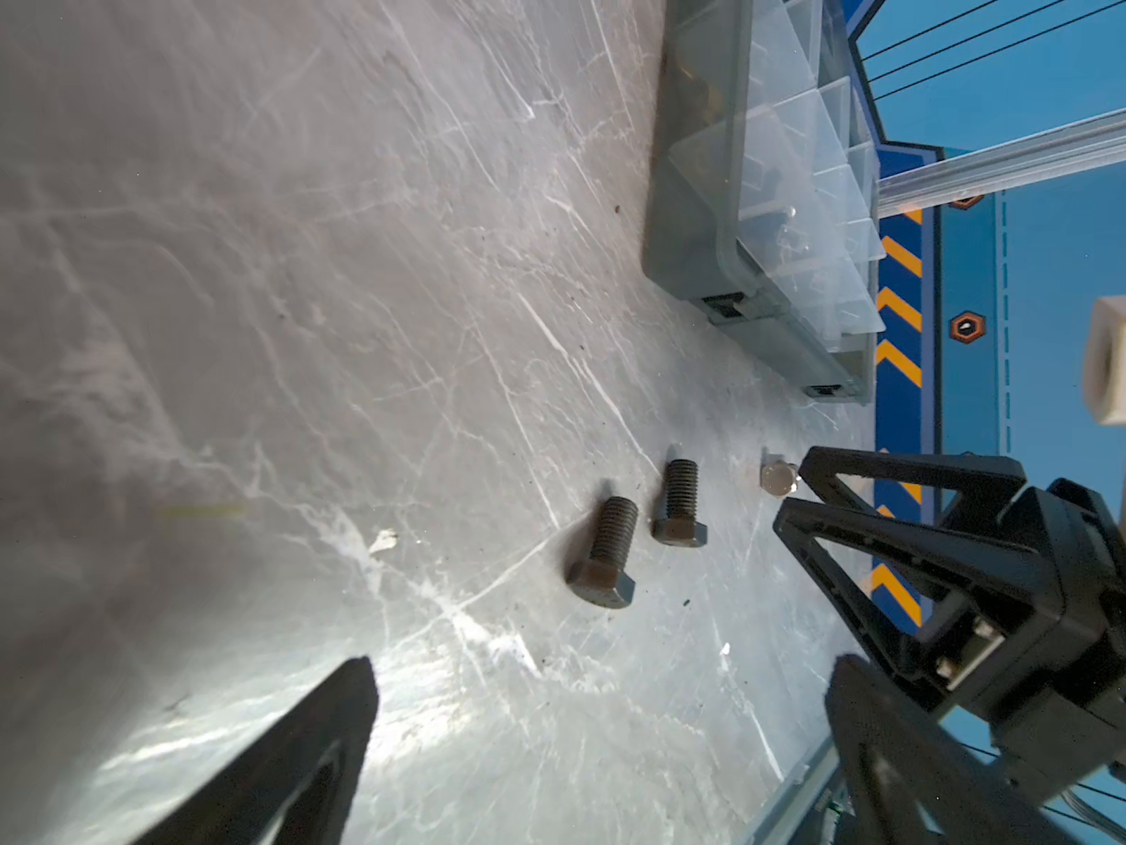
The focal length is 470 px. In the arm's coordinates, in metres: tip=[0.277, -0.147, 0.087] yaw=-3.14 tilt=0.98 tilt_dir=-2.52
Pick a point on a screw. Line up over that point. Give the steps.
Screw: pixel (680, 529)
Where the gripper would land: (403, 602)
Gap right in the image: about 0.131 m
Gap up in the image: about 0.003 m
Image right, in the arm's axes = (cos(yaw), sin(yaw)) = (cos(-3.14), sin(-3.14)) = (-1.000, -0.002)
Image up, in the arm's axes = (-sin(yaw), cos(yaw)) = (0.002, -1.000)
Move = gap right * image right + gap up * image up = 0.131 * (-1.000, -0.002) + 0.003 * (0.002, -1.000) = (-0.131, -0.003) m
Goal = tip + move = (0.277, -0.147) + (-0.131, -0.003) = (0.146, -0.150) m
Length of the move = sqrt((-0.131)^2 + (-0.003)^2) = 0.131 m
Lined up before moving (within 0.02 m)? 0.131 >= 0.02, so no
